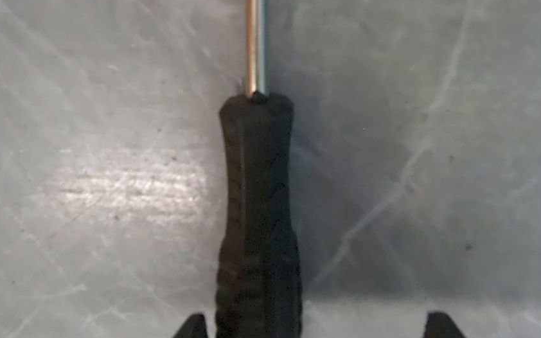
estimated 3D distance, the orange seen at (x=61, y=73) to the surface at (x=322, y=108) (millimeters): not found
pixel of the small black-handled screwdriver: (x=256, y=250)
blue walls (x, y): blue walls not found
